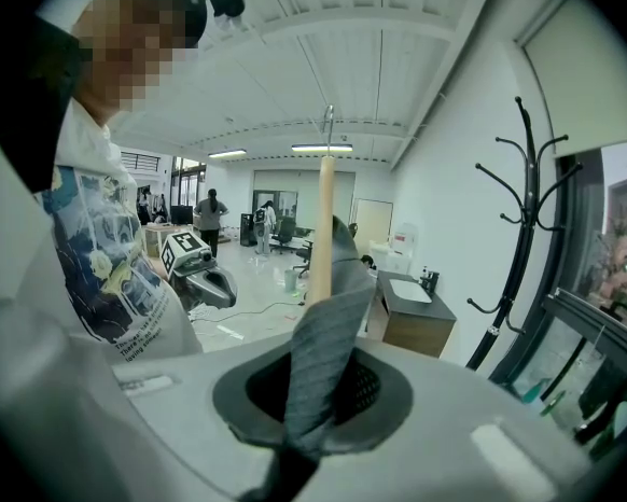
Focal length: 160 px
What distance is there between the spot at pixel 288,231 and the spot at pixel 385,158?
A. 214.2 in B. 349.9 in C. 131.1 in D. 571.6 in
C. 131.1 in
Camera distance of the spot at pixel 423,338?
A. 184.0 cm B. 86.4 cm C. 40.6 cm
B. 86.4 cm
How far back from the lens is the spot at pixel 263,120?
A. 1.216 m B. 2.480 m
B. 2.480 m
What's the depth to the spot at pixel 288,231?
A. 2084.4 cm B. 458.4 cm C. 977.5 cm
B. 458.4 cm
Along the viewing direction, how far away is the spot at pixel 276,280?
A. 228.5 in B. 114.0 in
B. 114.0 in
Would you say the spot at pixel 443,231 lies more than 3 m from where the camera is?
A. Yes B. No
B. No
